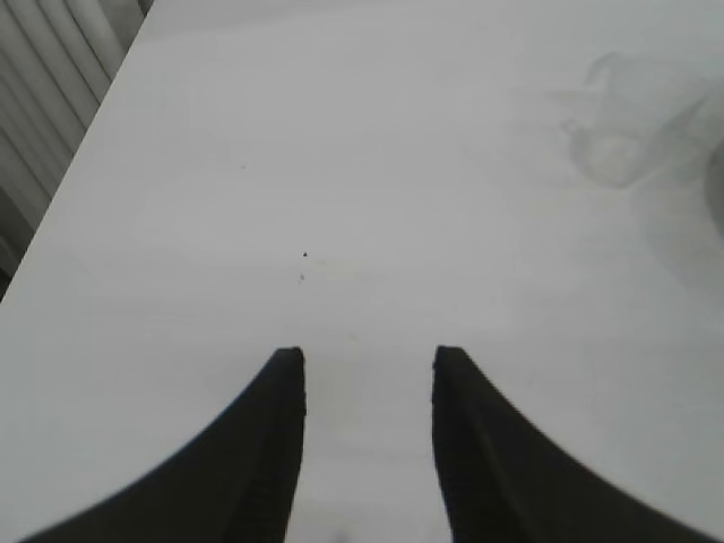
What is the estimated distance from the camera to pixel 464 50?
1.843ft

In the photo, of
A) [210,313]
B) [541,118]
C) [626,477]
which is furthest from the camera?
[541,118]

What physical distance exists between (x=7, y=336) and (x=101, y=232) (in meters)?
0.10

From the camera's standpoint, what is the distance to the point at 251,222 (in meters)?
0.45

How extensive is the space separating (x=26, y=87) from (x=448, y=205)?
0.39 m

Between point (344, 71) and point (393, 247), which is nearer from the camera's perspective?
point (393, 247)

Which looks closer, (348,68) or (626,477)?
(626,477)

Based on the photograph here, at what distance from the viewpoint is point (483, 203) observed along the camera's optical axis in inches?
17.71

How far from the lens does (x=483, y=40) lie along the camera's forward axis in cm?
57.0

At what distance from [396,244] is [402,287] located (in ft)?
0.12

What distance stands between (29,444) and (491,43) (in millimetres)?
500

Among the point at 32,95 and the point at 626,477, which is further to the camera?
the point at 32,95

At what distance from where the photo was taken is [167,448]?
35.2cm

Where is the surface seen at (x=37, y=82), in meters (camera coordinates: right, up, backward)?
(-0.299, 0.158, -0.532)

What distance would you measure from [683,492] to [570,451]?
6.1cm

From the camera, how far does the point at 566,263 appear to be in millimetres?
414

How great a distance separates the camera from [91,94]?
627 millimetres

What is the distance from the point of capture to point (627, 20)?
57.7 centimetres

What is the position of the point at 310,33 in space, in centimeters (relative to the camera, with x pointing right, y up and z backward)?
(-5.9, 22.4, -58.9)

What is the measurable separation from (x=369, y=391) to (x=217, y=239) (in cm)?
16.9

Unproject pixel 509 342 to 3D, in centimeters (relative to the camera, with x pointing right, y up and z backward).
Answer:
(9.1, -5.5, -37.9)

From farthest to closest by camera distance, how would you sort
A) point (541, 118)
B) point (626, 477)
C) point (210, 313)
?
1. point (541, 118)
2. point (210, 313)
3. point (626, 477)

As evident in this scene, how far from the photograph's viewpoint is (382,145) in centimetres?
49.4
